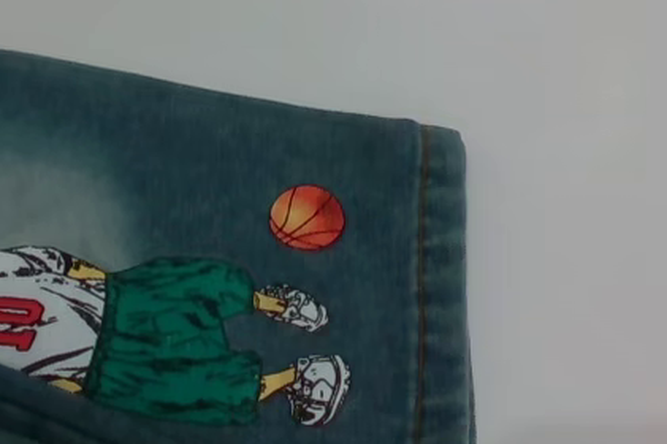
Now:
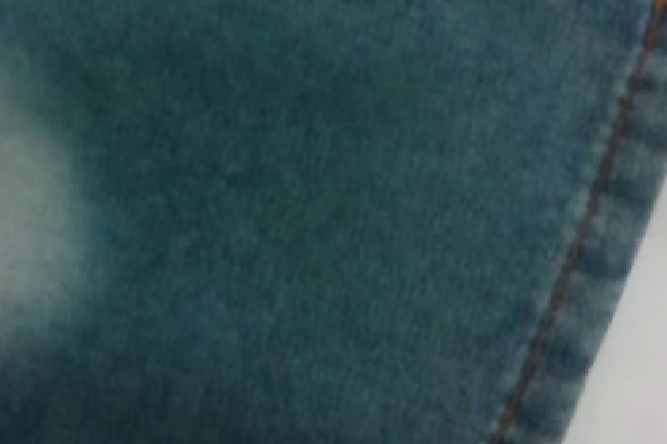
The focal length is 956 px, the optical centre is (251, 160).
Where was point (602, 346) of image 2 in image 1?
out of view
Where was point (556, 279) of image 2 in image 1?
out of view
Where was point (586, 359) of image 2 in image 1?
out of view
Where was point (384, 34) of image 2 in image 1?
out of view
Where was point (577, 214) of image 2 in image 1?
out of view
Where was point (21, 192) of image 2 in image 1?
out of view
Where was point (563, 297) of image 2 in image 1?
out of view
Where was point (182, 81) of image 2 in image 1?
out of view
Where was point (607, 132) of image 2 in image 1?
out of view
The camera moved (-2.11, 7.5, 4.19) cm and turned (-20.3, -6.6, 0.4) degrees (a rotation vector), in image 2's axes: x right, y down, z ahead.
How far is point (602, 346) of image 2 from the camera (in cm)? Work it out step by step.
Same point in image 1: out of view, so can't triangulate
Estimated depth ~ 22.4 cm
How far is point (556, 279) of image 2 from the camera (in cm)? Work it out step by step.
Same point in image 1: out of view, so can't triangulate
Estimated depth ~ 22.6 cm
